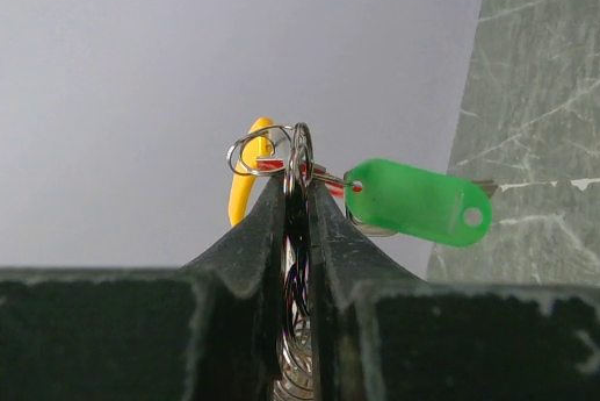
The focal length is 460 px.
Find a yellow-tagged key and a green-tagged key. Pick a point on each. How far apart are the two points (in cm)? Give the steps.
Yellow-tagged key: at (258, 148), depth ~ 18.8 cm
Green-tagged key: at (407, 200), depth ~ 16.3 cm
Difference in the image plane ~ 5.9 cm
Depth difference = 18.8 - 16.3 = 2.5 cm
Total distance = sqrt(difference in the image plane**2 + depth difference**2) = sqrt(5.9**2 + 2.5**2) = 6.4 cm
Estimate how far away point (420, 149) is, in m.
0.69
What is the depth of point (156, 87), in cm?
64.9
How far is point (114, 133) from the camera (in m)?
0.63
